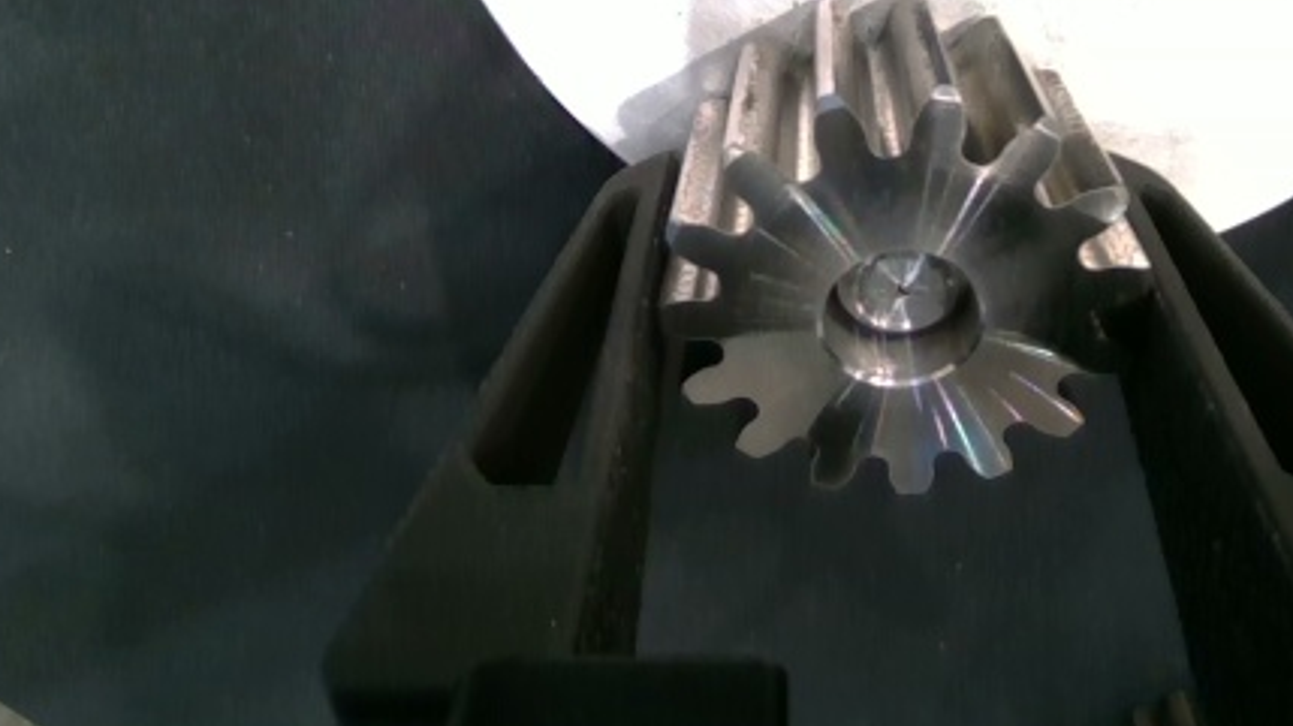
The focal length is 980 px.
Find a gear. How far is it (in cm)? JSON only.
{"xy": [899, 197], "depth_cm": 9.7}
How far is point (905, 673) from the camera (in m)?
0.189
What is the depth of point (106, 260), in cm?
14.1
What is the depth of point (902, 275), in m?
0.108
